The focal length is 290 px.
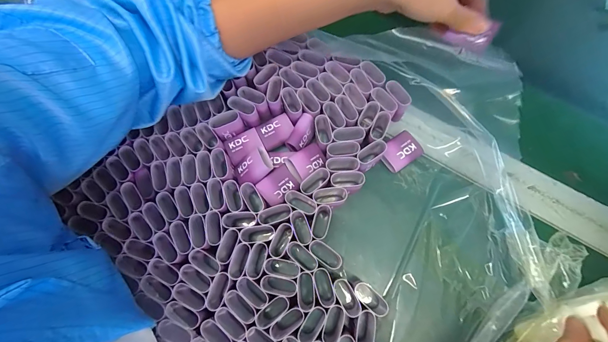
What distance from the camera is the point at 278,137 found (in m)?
0.35

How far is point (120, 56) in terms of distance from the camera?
0.23m

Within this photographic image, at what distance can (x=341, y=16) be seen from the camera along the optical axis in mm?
282

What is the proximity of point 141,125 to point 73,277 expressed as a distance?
160mm

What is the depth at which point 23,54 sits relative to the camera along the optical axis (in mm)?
181

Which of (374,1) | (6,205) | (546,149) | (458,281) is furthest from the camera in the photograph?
(546,149)

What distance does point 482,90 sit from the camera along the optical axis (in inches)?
12.39

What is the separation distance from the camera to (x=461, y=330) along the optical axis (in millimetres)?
289

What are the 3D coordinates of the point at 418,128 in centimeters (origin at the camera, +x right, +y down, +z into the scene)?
(13.9, -5.1, 35.8)

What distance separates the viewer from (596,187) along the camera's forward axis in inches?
12.99

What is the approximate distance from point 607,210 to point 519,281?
13.6 cm

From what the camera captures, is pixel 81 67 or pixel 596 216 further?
pixel 596 216

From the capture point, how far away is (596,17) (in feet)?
1.35

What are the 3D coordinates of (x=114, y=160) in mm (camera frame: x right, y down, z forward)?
(-210, -12, 326)

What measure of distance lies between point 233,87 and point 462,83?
10.00 inches

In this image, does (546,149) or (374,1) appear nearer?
(374,1)

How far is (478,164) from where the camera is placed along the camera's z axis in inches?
13.32

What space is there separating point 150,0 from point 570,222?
468 millimetres

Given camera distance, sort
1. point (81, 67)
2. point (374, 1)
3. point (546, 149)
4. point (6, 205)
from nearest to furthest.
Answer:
point (6, 205), point (81, 67), point (374, 1), point (546, 149)

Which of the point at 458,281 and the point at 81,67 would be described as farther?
the point at 458,281

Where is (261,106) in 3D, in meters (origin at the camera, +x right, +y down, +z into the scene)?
(-0.049, -0.074, 0.339)

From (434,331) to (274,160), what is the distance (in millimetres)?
235

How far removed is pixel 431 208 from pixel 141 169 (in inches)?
12.30
